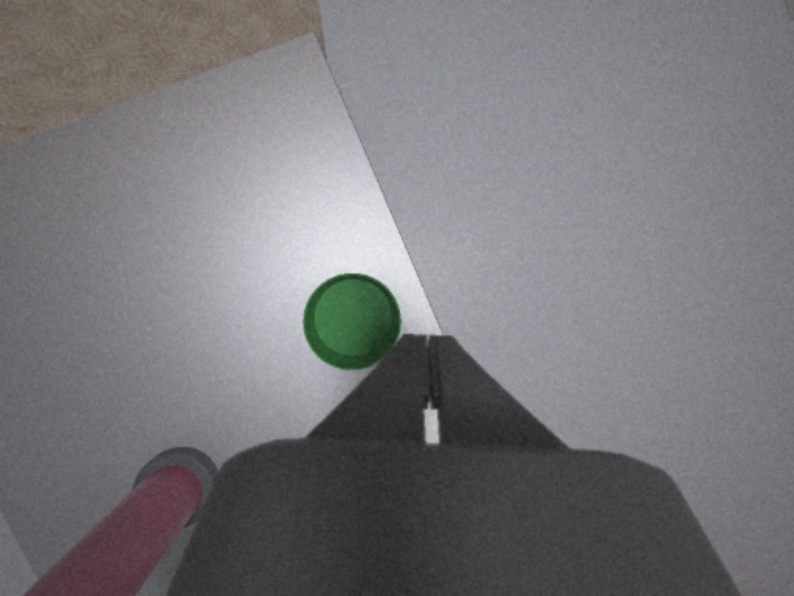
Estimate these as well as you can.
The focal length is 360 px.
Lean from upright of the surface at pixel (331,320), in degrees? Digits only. 90
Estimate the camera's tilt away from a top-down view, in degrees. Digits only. 6
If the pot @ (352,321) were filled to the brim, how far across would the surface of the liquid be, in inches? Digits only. 4.1
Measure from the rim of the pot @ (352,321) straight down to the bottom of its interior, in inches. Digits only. 2.0
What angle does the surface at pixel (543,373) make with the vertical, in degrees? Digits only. 90
